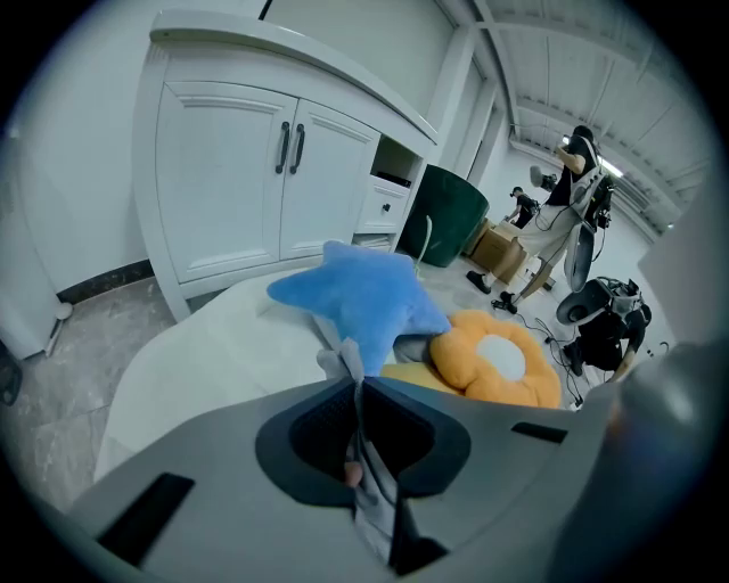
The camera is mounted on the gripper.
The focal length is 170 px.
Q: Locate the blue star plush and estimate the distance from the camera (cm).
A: column 362, row 295, 28.2 centimetres
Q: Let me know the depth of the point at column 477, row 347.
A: 31.1 centimetres
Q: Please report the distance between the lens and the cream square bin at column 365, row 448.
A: This image doesn't seem to have a cream square bin in it.
